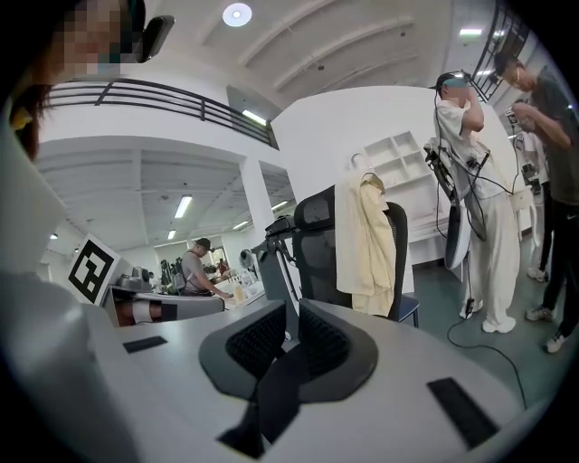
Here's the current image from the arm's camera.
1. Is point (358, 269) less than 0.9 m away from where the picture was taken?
yes
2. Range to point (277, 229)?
1.16 m
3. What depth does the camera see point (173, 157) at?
1.43 m
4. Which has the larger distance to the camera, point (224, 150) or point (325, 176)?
point (325, 176)
